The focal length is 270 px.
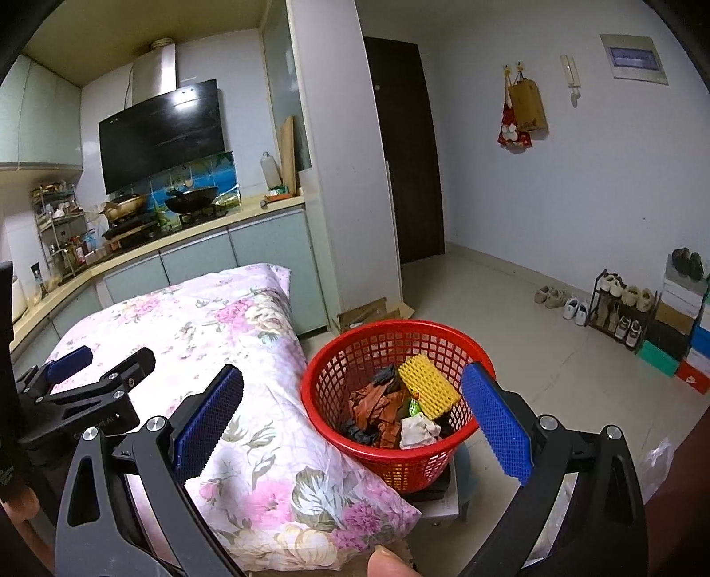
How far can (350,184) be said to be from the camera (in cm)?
103.5

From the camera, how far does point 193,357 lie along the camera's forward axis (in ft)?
1.025

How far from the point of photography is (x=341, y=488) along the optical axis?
0.165 meters

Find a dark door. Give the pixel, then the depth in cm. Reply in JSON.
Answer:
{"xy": [408, 147], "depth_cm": 197.9}

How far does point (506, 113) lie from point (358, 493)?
199.3cm

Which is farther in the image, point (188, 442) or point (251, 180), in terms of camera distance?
point (251, 180)

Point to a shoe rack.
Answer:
(621, 311)

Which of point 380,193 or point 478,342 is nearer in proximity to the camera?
point 380,193

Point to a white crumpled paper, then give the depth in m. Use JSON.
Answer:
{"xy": [416, 431], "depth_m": 0.269}

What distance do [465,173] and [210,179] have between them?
1.896 metres

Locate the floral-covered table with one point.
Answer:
(248, 400)

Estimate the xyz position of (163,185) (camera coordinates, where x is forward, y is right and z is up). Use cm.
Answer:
(134.2, -120.3, 67.6)

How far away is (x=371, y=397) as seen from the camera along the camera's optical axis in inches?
11.55

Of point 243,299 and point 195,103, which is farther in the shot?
point 195,103

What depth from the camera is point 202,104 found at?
116.8 centimetres

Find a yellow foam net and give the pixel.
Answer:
(428, 386)

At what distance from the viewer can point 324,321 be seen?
152.4cm

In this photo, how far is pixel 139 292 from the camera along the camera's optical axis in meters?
1.031

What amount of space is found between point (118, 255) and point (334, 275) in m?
1.089

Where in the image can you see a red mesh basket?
(345, 355)

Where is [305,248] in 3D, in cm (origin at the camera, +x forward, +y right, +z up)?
(133.2, -23.2, 21.3)

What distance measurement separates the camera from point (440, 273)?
2.052 meters

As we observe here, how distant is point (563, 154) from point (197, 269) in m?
2.114
